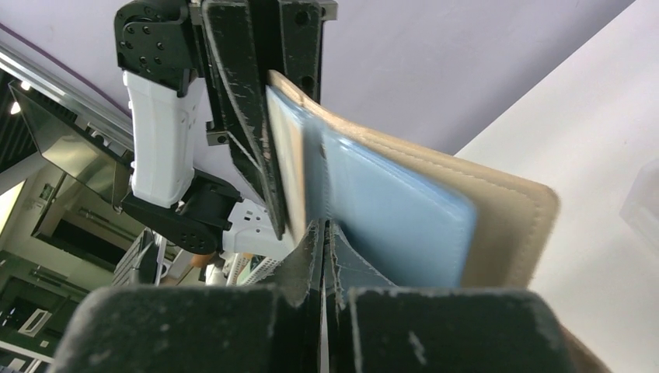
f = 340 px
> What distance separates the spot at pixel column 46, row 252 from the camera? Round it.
I'd say 445 centimeters.
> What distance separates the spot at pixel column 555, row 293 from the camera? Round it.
I'd say 39 centimeters.
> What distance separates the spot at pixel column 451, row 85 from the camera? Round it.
I'd say 65 centimeters.
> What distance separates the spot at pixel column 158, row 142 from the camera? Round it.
I'd say 34 centimeters.
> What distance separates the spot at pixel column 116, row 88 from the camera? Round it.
I'd say 65 centimeters.
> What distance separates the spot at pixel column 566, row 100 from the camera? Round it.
I'd say 54 centimeters.
